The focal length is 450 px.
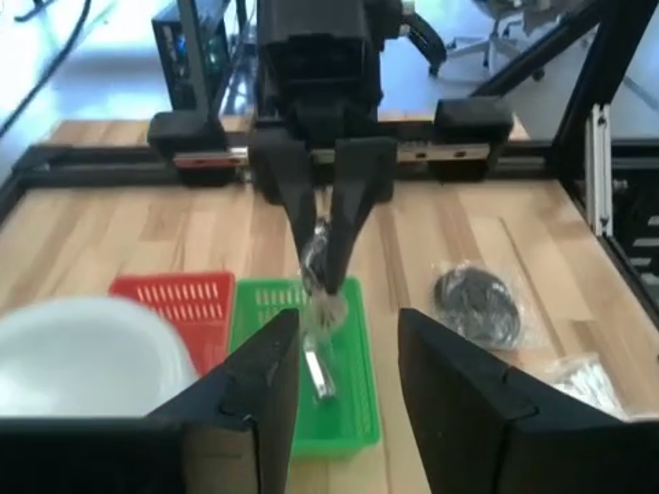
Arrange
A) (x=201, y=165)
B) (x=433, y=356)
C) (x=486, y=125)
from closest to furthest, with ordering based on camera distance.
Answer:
(x=433, y=356), (x=486, y=125), (x=201, y=165)

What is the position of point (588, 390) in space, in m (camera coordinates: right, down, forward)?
(0.208, 0.115, 0.360)

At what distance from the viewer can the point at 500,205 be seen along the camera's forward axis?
56.5 centimetres

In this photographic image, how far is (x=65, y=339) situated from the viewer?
0.168 meters

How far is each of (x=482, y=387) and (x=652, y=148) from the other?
0.708 m

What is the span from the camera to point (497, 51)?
2773 millimetres

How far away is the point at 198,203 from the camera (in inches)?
22.38

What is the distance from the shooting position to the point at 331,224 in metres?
0.216

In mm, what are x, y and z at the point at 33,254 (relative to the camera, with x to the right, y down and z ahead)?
(-344, 9, 501)

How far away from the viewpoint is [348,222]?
0.216 meters

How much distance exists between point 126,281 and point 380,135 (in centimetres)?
28.3

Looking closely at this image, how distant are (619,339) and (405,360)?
1.368 feet

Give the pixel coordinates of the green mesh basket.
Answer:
(346, 415)

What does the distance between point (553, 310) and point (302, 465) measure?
28.6cm

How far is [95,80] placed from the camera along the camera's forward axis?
2.741 meters

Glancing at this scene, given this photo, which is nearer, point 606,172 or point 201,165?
point 201,165

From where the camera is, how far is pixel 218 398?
6.1 cm

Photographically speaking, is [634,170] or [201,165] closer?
[201,165]
